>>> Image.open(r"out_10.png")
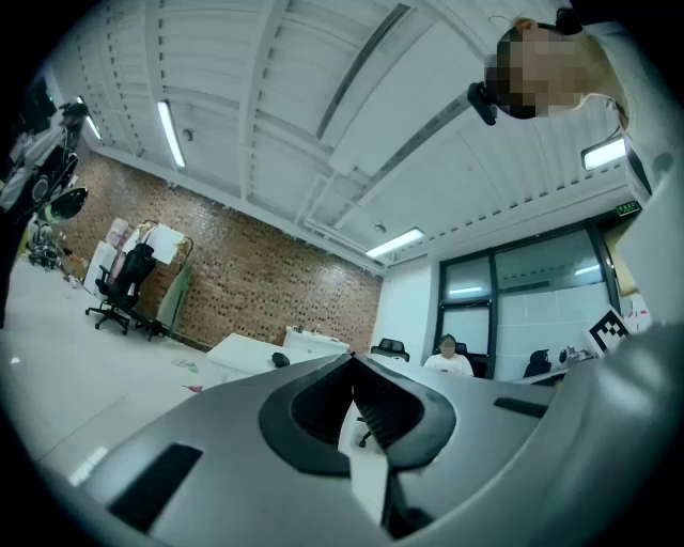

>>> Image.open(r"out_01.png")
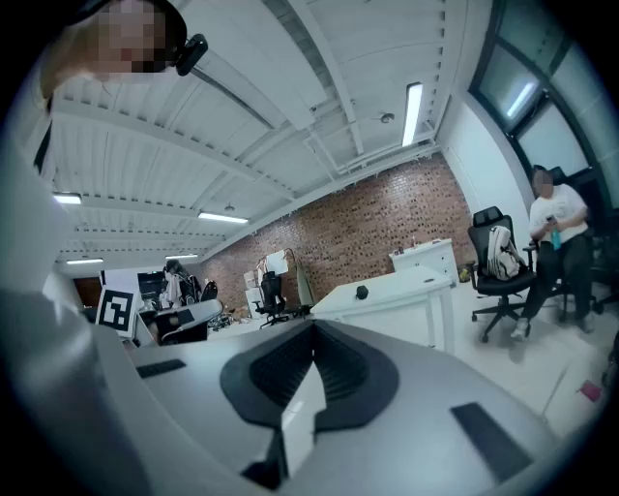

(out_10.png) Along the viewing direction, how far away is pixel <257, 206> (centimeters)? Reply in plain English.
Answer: The distance from the camera to pixel <257, 206> is 264 cm.
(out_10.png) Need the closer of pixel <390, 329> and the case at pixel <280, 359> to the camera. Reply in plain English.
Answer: Looking at pixel <390, 329> and the case at pixel <280, 359>, the camera sits closer to the case at pixel <280, 359>.
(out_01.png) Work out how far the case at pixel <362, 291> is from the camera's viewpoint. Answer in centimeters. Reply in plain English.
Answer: The distance from the camera to the case at pixel <362, 291> comes out to 82 cm.
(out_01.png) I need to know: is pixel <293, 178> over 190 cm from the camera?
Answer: yes
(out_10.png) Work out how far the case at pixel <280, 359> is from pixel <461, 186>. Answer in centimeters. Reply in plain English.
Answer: The actual distance between the case at pixel <280, 359> and pixel <461, 186> is close to 245 cm.
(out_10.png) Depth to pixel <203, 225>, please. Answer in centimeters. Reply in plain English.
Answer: The distance from the camera to pixel <203, 225> comes out to 213 cm.
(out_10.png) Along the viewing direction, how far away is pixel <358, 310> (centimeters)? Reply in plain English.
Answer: Pixel <358, 310> is at a depth of 333 cm.
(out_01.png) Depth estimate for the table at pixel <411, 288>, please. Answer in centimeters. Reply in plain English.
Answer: Relative to the camera, the table at pixel <411, 288> sits at a depth of 66 cm.
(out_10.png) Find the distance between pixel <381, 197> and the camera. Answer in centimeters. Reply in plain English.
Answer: From the lens, pixel <381, 197> is about 218 cm away.
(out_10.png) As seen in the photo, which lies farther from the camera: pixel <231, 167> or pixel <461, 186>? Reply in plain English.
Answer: Out of pixel <231, 167> and pixel <461, 186>, the one further from the camera is pixel <231, 167>.
